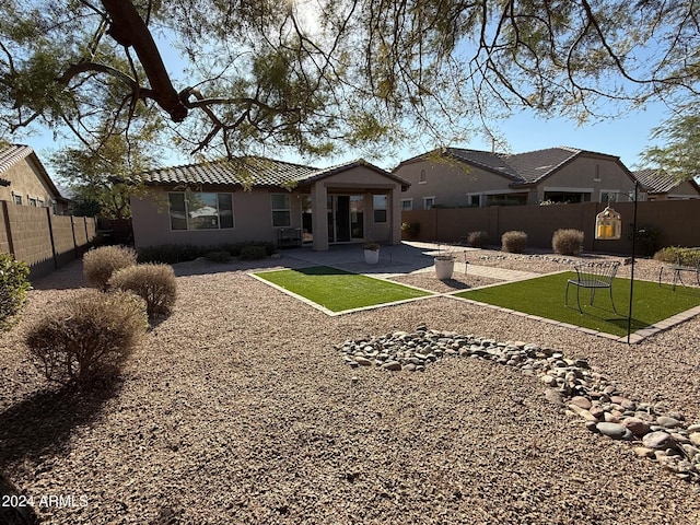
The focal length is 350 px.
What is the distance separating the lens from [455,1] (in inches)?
178

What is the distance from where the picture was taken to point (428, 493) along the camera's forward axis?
231 cm

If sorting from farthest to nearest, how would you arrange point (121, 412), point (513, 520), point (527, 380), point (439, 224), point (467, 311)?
point (439, 224)
point (467, 311)
point (527, 380)
point (121, 412)
point (513, 520)

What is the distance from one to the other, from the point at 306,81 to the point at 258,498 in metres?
5.03

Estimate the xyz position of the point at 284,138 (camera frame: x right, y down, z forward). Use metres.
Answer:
(-1.02, -1.95, 5.57)

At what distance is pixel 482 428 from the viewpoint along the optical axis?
9.90 feet

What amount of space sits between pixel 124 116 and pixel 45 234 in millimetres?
7809

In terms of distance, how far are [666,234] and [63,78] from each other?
1663cm

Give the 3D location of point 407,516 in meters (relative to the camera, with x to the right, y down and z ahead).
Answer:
(0.35, 1.53, 2.14)

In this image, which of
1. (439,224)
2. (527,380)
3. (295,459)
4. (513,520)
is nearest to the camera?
(513,520)

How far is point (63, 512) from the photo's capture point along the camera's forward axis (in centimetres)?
216

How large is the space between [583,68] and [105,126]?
23.6 ft

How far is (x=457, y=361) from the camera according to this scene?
4.40 metres

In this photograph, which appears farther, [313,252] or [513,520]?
[313,252]

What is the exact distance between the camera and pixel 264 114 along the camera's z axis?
523 centimetres

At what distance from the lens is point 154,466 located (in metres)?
2.55

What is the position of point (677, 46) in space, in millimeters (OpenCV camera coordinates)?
(3749, -2472, 4062)

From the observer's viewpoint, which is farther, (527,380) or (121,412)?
(527,380)

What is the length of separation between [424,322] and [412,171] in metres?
23.8

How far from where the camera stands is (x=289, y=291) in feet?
27.3

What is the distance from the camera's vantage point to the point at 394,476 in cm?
247

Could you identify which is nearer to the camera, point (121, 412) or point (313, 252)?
point (121, 412)

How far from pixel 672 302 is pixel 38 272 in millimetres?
15699
